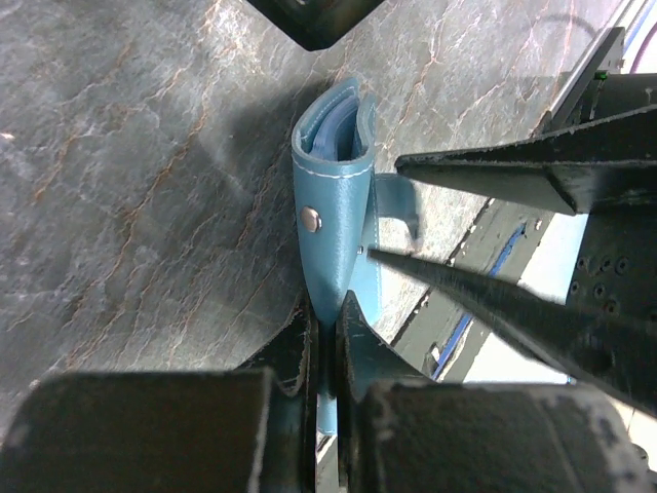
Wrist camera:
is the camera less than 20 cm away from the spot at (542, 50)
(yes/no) no
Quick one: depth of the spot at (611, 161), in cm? 10.4 cm
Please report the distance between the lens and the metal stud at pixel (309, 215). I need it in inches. 3.8 in
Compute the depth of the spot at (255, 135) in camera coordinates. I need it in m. 0.131 m
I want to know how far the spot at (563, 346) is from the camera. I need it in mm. 104 mm
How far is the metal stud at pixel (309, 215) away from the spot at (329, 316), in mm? 32 mm
